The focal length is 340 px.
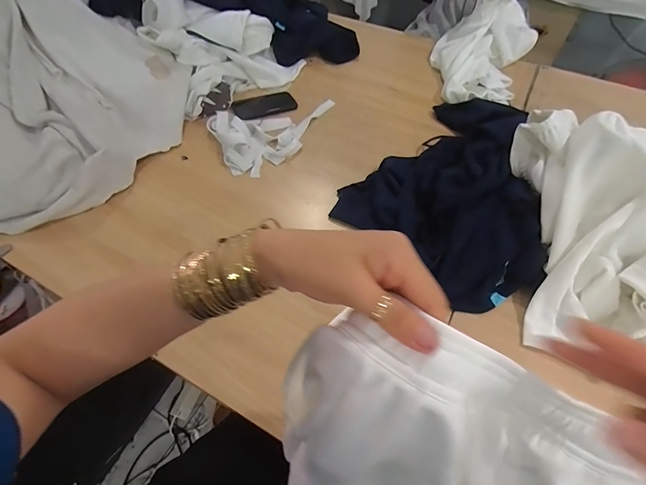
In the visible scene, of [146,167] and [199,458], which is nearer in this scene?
[199,458]

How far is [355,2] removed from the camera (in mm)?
1678

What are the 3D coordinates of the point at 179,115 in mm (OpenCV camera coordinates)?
(-319, -282, 756)

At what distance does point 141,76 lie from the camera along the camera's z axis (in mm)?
720

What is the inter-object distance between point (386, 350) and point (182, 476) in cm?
41.0

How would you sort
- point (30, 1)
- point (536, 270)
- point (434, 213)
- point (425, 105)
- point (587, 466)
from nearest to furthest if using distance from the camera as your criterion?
1. point (587, 466)
2. point (536, 270)
3. point (434, 213)
4. point (30, 1)
5. point (425, 105)

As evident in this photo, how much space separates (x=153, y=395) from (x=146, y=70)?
0.946 m

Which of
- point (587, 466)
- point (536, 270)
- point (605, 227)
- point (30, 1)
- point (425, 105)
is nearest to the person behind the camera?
point (587, 466)

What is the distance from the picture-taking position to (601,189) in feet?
1.532

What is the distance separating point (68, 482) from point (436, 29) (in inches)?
68.36

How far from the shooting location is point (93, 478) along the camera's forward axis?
100.4cm

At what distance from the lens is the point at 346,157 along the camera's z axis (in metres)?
0.720

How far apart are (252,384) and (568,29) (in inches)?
82.33

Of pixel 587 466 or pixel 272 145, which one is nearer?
pixel 587 466

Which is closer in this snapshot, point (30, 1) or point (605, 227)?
point (605, 227)

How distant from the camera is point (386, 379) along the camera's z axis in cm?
19.8

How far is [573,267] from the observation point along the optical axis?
1.568ft

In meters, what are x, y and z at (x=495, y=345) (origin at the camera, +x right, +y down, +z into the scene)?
(0.247, 0.148, 0.489)

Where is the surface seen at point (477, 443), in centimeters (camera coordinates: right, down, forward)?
(11.6, 15.1, 25.6)

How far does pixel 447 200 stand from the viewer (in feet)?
1.862

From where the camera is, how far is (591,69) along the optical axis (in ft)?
7.147

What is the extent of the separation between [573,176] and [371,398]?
0.458m

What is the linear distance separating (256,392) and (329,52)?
90.9 centimetres
